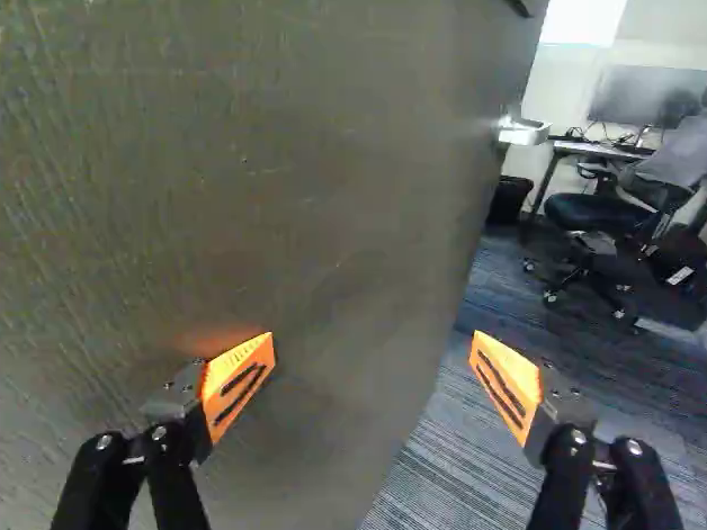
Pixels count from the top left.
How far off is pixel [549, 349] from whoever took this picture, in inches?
50 inches.
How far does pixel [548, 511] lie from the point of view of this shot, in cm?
The depth is 7 centimeters.
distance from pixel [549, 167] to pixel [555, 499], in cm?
roughly 292 centimeters
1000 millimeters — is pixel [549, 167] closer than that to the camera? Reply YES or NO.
NO.
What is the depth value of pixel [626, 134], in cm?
Somewhere near 201 centimeters.
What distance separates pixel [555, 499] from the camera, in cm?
8 centimeters.
